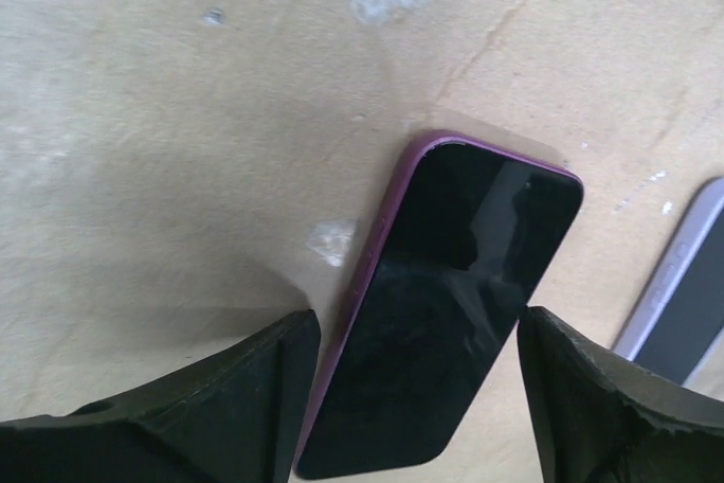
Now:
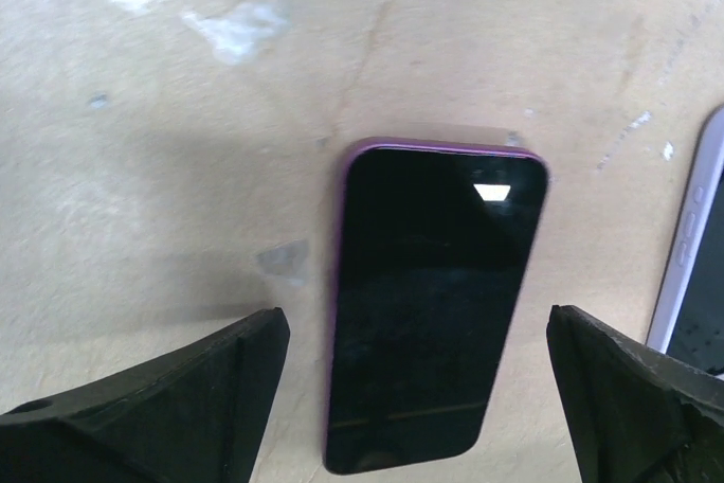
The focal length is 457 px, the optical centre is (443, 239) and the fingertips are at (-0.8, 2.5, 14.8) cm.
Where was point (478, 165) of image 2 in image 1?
[533, 179]
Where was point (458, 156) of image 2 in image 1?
[522, 165]
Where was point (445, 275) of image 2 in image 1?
[472, 281]
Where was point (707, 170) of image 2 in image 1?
[694, 230]
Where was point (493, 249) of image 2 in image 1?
[515, 264]
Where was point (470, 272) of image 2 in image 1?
[494, 282]
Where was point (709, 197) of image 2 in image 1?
[690, 254]
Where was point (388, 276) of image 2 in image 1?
[425, 273]
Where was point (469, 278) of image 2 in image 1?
[491, 288]
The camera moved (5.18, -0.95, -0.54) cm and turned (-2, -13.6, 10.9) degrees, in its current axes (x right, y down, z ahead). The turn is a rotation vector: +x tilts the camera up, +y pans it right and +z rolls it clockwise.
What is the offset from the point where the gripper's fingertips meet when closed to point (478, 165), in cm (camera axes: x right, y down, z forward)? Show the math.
Match in image 1: (533, 179)
Lens distortion: small
Without the rotation = (533, 179) rotated by (2, 13.6, -10.9) degrees = (638, 129)
Disparity in x = 638 - 478 = 160 px
Pixels from centre = 638 - 443 = 195 px
Depth = (focal length × move right - pixels from centre × move ahead) / disparity = (457 × 5.18 - 195 × (-0.54)) / 160 = (2367.26 - (-105.3)) / 160 = 2472.56 / 160 = 15.5 cm
Right of the camera = (x - centre x) × depth / focal length = (478 - 443) × 15.5 / 457 = 1.2 cm
Down from the camera = (y - centre y) × depth / focal length = (165 - 239) × 15.5 / 457 = -2.5 cm
From the fingertips = (right, down, depth) - fingertips = (1.2, -2.5, 15.5) - (-0.8, 2.5, 14.8) = (2.0, -5.0, 0.7) cm
Between the fingers? no
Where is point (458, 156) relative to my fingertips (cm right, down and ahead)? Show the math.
Match in image 1: (522, 165)
Lens distortion: small
Without the rotation = (522, 165) rotated by (2, 13.6, -10.9) degrees = (622, 117)
Disparity in x = 622 - 458 = 164 px
Pixels from centre = 622 - 443 = 179 px
Depth = (focal length × move right - pixels from centre × move ahead) / disparity = (457 × 5.18 - 179 × (-0.54)) / 164 = (2367.26 - (-96.66)) / 164 = 2463.92 / 164 = 15.0 cm
Right of the camera = (x - centre x) × depth / focal length = (458 - 443) × 15.0 / 457 = 0.5 cm
Down from the camera = (y - centre y) × depth / focal length = (156 - 239) × 15.0 / 457 = -2.7 cm
From the fingertips = (right, down, depth) - fingertips = (0.5, -2.7, 15.0) - (-0.8, 2.5, 14.8) = (1.3, -5.2, 0.2) cm
Between the fingers? no
